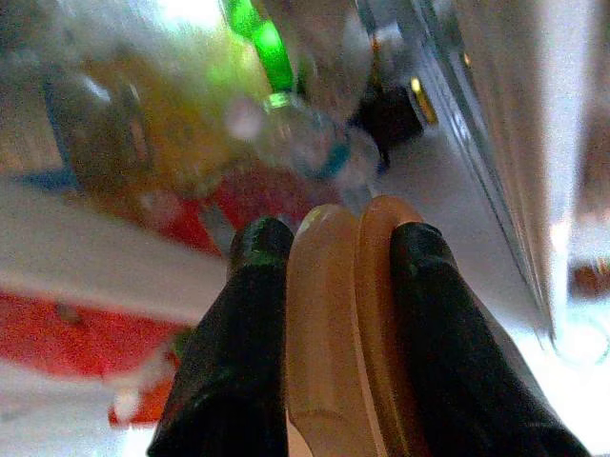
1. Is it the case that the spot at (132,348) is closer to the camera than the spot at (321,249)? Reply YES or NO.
NO
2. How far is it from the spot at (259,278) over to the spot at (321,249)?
2.0 cm
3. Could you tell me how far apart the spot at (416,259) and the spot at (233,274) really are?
3.7 cm
